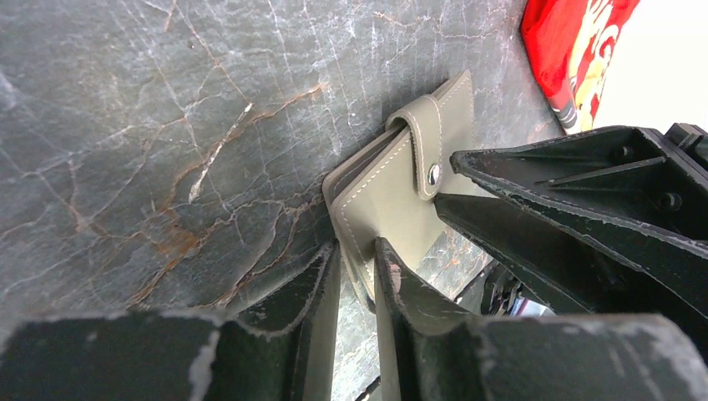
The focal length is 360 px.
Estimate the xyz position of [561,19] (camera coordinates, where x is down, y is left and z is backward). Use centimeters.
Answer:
(-13.9, -15.4, -27.4)

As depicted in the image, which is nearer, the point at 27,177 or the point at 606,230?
the point at 27,177

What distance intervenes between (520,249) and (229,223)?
0.124 m

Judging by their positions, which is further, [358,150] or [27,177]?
[358,150]

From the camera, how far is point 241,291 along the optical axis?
12.2cm

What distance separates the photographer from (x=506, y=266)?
164 millimetres

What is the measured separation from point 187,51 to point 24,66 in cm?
3.1

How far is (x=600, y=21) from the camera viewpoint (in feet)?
1.285

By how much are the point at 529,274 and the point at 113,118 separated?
15.9cm

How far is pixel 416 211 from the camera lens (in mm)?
172

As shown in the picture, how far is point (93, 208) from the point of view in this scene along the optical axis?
82mm

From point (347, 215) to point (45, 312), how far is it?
86 mm

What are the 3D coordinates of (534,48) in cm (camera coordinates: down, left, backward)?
(-11.0, -12.6, -25.7)

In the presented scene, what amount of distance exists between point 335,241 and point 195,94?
70 mm

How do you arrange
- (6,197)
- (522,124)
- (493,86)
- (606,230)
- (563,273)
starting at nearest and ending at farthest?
(6,197), (606,230), (563,273), (493,86), (522,124)

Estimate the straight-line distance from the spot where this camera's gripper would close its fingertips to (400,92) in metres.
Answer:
0.071

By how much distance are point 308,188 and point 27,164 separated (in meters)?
0.078

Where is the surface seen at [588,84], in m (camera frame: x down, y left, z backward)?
(-0.140, -0.274, -0.430)

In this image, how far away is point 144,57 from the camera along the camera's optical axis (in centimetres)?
8.2

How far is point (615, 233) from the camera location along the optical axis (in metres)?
0.125

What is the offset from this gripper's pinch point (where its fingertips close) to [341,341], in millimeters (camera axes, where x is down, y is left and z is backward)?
(51, 7, -30)

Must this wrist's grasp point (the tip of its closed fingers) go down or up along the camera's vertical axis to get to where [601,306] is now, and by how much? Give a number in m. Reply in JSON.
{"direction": "down", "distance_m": 0.024}

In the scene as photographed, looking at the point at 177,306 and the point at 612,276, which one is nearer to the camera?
the point at 177,306

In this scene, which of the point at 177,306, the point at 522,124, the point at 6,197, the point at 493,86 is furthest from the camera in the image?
the point at 522,124

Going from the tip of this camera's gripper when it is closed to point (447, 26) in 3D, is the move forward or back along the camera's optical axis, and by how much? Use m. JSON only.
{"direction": "forward", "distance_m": 0.026}

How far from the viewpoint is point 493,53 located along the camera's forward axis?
225 millimetres

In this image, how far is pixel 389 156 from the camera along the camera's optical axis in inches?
5.60
